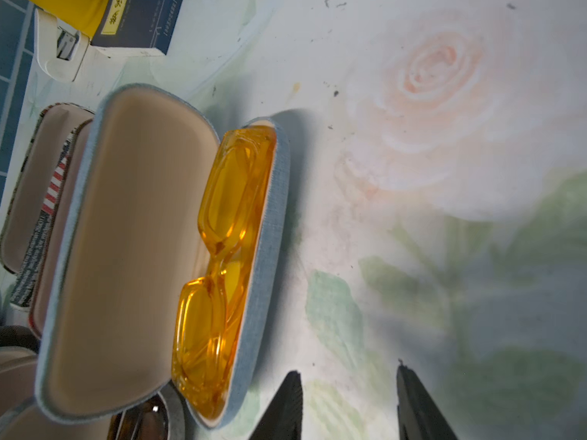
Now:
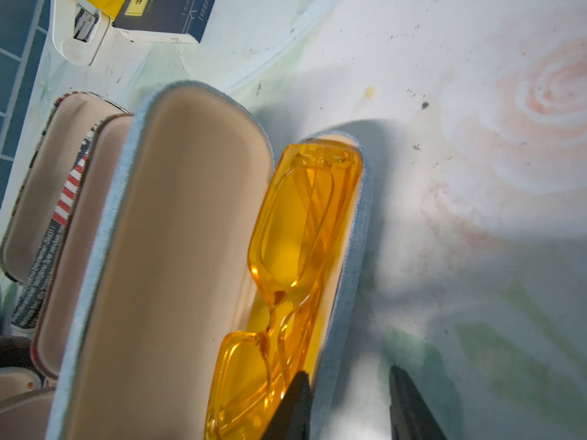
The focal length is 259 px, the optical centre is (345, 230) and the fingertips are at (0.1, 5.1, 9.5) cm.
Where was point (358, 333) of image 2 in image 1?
[290, 278]
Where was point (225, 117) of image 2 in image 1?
[173, 112]
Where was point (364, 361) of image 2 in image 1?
[294, 300]
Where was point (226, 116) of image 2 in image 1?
[174, 110]
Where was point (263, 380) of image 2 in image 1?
[208, 311]
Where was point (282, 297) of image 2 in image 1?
[221, 247]
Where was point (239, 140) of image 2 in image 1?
[189, 130]
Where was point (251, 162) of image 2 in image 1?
[201, 148]
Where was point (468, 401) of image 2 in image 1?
[367, 316]
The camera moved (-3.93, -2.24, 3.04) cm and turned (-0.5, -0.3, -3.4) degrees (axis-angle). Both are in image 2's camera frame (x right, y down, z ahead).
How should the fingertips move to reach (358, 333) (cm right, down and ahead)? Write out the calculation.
Same point in image 1: (290, 278)
Lens distortion: small
Corrected for the turn = (290, 278) rotated by (0.5, 0.3, 3.4) degrees = (289, 272)
Parallax in x = 289 − 358 = -69 px
Pixels from centre = 289 − 345 = -56 px
Depth = (focal length × move right − pixels from centre × move ahead) / parallax = (259 × (-3.93) − (-56) × 3.04) / (-69) = (-1017.87 − (-170.24)) / (-69) = -847.63 / (-69) = 12.3 cm
Right of the camera ≈ 0.6 cm
Down from the camera ≈ 4.6 cm
Offset = (right, down, depth) − fingertips = (0.6, 4.6, 12.3) − (0.1, 5.1, 9.5) = (0.5, -0.5, 2.8) cm
Between the fingers? no
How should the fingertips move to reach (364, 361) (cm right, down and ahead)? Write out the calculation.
Same point in image 1: (294, 300)
Lens distortion: small
Corrected for the turn = (294, 300) rotated by (0.5, 0.3, 3.4) degrees = (292, 294)
Parallax in x = 292 − 364 = -72 px
Pixels from centre = 292 − 345 = -53 px
Depth = (focal length × move right − pixels from centre × move ahead) / parallax = (259 × (-3.93) − (-53) × 3.04) / (-72) = (-1017.87 − (-161.12)) / (-72) = -856.75 / (-72) = 11.9 cm
Right of the camera ≈ 0.8 cm
Down from the camera ≈ 5.6 cm
Offset = (right, down, depth) − fingertips = (0.8, 5.6, 11.9) − (0.1, 5.1, 9.5) = (0.7, 0.5, 2.4) cm
Between the fingers? no
